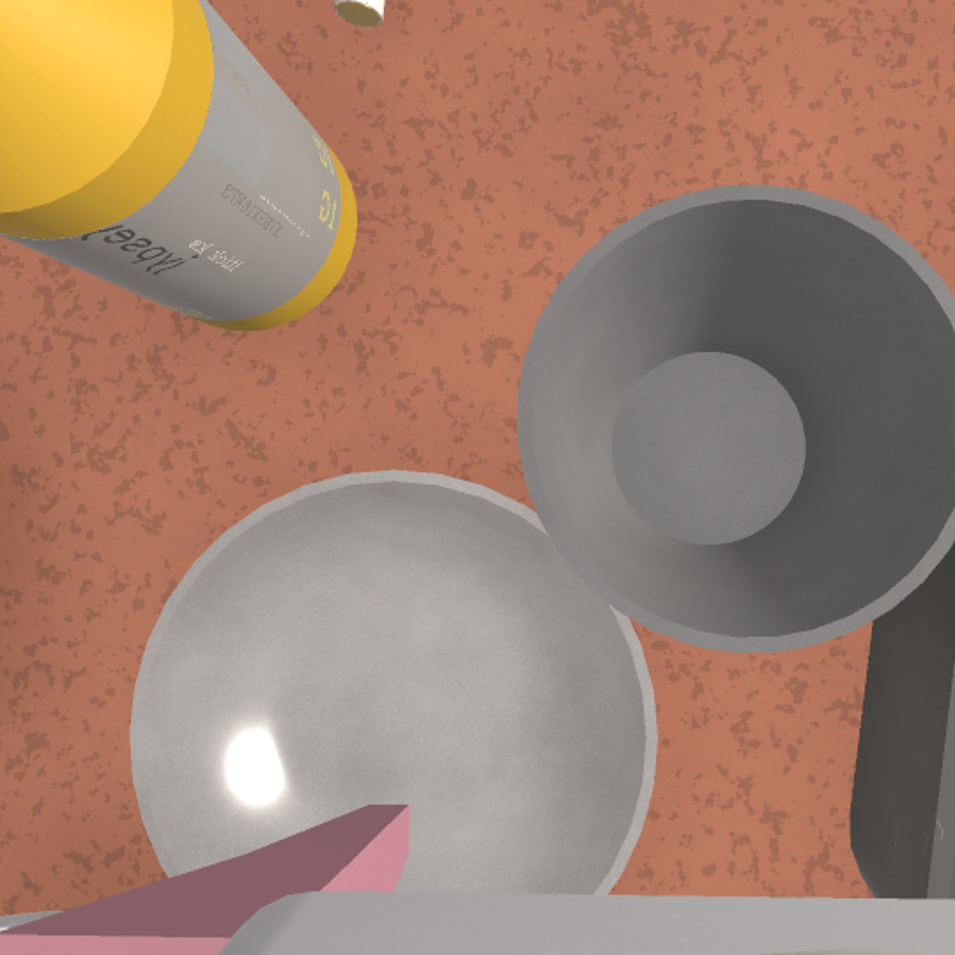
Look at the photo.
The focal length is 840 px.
> What vertical offset, in the gripper frame, lies between the cup at 752,418 and the gripper's approach axis, in cm?
8 centimetres up
> For the gripper to line up with the bottle at 152,158, what vertical move in the tool frame is needed, in cm?
12 centimetres up
> Gripper-to-surface at 232,328 alignment offset, please. (Unit: cm)
13 centimetres to the left; 11 centimetres up
> In gripper-forward terms, how far away is the surface at 538,69 from the tips, in cm?
11 centimetres
